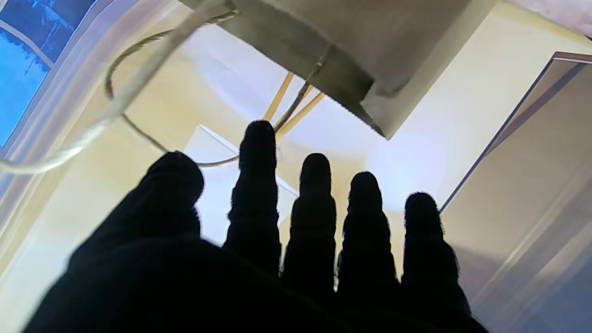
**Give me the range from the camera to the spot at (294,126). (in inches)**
18.7

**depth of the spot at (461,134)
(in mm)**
439

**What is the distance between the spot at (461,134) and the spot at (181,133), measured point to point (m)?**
0.511

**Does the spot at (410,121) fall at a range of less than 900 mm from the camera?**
Yes.

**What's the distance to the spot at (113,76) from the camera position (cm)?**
49.9

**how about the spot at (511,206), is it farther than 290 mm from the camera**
Yes.

